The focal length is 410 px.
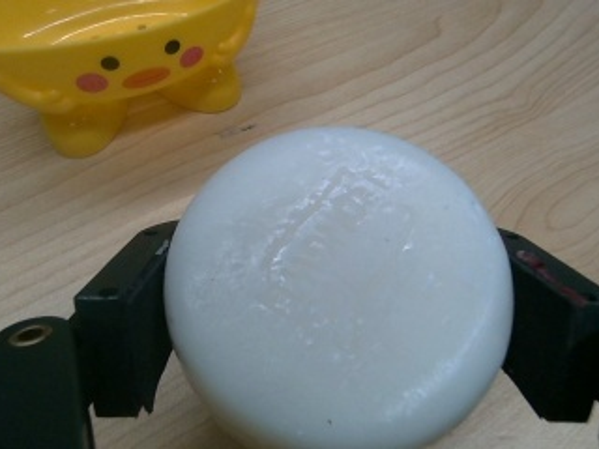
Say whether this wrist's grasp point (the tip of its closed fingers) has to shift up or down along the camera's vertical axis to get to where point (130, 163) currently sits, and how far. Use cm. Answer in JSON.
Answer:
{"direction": "up", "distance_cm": 3.3}

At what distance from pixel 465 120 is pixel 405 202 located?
5.78 inches

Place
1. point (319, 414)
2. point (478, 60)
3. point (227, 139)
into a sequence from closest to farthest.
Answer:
1. point (319, 414)
2. point (227, 139)
3. point (478, 60)

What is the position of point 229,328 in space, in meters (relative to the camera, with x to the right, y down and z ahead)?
(-0.012, 0.017, 0.067)

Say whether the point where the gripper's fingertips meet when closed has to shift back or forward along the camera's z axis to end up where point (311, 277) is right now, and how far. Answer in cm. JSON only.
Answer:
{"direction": "back", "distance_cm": 4.5}

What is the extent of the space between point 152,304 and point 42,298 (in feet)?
0.301

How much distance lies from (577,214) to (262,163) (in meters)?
0.161

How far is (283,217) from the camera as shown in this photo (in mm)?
72

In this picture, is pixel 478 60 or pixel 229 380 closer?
pixel 229 380

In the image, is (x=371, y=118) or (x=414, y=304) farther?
(x=371, y=118)

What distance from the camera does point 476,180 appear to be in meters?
0.181

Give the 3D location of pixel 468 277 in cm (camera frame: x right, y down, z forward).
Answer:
(2.9, 0.9, 7.0)

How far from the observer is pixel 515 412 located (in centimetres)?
13.5

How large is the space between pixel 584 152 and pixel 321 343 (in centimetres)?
19.3

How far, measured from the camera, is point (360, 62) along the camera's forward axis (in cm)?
21.4

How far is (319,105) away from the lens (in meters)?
0.196

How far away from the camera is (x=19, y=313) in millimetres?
135

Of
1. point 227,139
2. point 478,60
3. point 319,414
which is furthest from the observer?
point 478,60

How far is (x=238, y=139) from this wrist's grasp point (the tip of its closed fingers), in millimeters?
88

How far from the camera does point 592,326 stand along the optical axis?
0.067 metres

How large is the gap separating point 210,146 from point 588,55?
0.716 feet

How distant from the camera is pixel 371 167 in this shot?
0.077 metres

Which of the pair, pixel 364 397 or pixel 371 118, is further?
pixel 371 118

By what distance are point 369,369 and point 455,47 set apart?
0.710 ft

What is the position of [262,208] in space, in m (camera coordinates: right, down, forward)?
(-0.007, -0.003, 0.073)

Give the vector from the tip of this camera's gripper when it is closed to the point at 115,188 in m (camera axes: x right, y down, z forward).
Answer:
(-0.081, -0.022, 0.049)

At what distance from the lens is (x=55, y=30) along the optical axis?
163 millimetres
